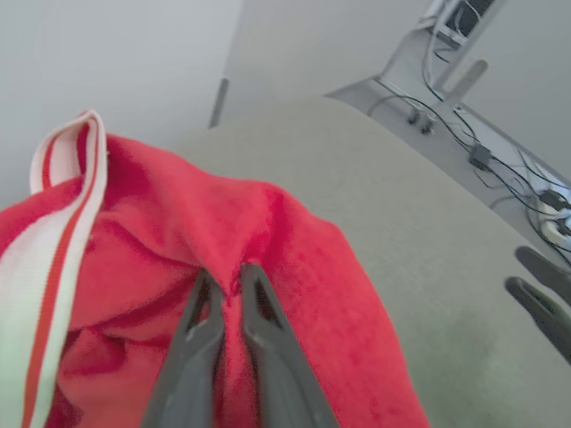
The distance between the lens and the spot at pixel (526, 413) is 38.3 cm.
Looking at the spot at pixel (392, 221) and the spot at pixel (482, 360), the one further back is the spot at pixel (392, 221).
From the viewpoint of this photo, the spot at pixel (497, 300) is 46.7 cm away.
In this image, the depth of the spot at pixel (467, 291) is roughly 45.2 cm.
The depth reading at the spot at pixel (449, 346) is 38.4 cm.
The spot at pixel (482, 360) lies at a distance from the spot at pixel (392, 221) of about 17.5 cm.
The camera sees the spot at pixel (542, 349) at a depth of 44.8 cm.
